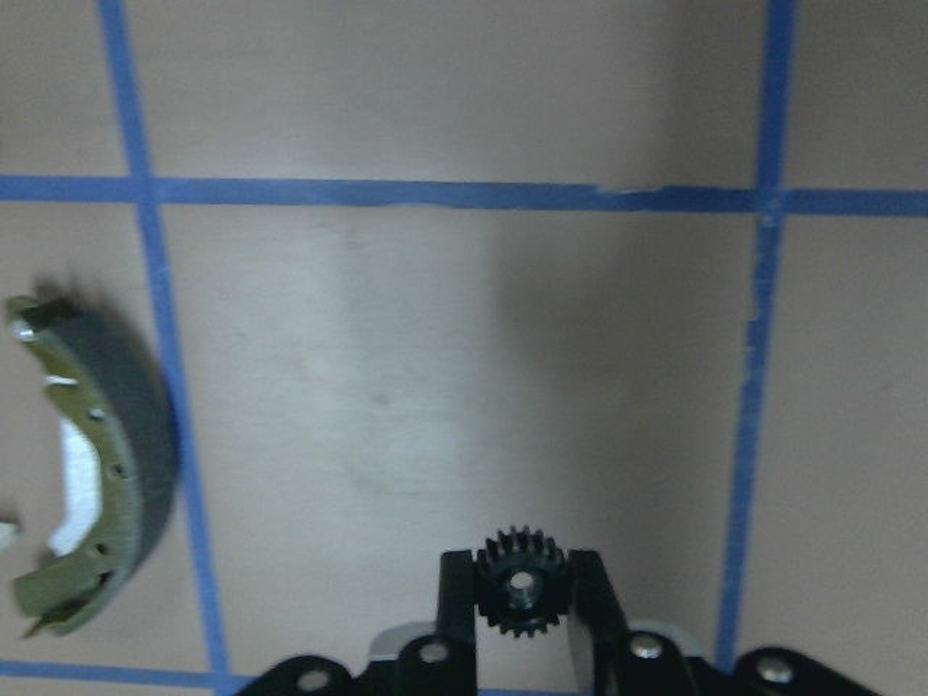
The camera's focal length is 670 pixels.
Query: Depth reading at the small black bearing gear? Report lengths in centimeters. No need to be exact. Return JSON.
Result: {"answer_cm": 15}
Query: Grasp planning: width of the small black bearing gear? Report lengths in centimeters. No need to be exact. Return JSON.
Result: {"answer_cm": 2}
